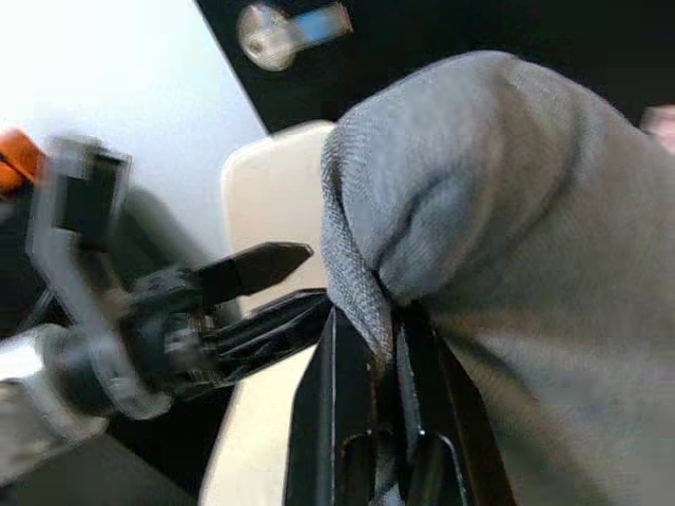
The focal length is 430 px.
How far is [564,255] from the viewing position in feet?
0.289

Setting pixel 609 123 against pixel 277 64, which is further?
pixel 277 64

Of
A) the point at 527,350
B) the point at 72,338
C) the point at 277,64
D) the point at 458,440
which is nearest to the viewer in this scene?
the point at 458,440

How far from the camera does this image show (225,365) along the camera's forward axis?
0.551 ft

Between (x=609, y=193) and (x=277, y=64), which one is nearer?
(x=609, y=193)

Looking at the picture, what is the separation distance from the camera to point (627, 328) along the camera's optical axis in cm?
9.4

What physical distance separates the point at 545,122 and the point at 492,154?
0.61 inches

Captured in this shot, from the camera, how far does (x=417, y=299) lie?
86 mm

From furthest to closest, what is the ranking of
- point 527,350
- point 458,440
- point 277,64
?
point 277,64
point 527,350
point 458,440

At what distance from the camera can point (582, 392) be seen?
0.308 feet

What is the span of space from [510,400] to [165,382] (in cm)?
13.6

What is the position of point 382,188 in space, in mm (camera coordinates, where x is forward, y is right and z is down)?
(73, 8, -10)

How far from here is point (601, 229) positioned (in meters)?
0.088

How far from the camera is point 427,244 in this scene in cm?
7.5

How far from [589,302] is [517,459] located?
3.8 centimetres

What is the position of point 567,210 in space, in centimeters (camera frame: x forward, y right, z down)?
(8.5, 4.5, -0.7)

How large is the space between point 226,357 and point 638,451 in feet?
0.430

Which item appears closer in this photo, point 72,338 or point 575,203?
point 575,203

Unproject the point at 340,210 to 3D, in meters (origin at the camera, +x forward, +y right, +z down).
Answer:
(0.082, 0.000, -0.007)

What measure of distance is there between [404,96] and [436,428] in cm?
5.6

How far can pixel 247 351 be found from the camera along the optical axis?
163mm

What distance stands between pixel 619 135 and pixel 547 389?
5.5cm

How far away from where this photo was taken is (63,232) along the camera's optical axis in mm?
154
